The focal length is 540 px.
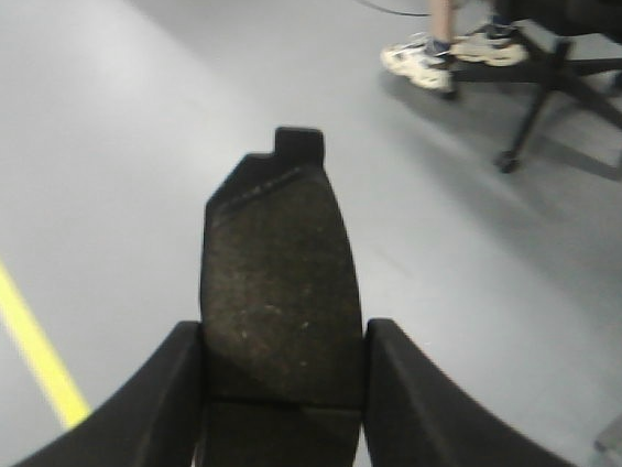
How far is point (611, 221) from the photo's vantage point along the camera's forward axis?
1490mm

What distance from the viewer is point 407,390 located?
9.1 centimetres

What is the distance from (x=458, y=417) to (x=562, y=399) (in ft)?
4.21

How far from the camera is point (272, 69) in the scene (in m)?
1.93

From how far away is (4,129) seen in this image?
1758 mm

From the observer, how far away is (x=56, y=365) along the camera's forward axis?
125.6 centimetres

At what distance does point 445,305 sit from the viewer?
1346 millimetres

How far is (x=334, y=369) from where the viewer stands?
11.6 centimetres

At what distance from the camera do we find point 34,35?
209.7 cm

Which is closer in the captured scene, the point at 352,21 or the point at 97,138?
the point at 97,138

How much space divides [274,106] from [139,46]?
64.6 cm

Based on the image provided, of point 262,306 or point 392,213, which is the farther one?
point 392,213

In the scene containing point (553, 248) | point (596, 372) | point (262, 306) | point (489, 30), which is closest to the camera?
point (262, 306)

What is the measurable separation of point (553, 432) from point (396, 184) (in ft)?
2.44

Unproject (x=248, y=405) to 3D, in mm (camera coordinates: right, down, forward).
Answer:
(-13, 37, 115)

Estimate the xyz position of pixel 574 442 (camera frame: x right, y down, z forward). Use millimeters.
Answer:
(541, 430, 1156)

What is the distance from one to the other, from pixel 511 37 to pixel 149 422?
194.6cm

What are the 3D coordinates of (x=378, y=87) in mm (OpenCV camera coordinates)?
(230, -501, 1856)

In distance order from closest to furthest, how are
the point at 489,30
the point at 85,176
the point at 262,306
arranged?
the point at 262,306
the point at 85,176
the point at 489,30

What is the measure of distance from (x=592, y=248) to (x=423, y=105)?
0.68 metres

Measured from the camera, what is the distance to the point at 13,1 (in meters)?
2.26

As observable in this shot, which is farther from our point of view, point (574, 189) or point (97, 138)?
point (97, 138)

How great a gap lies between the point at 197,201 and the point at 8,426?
28.53 inches
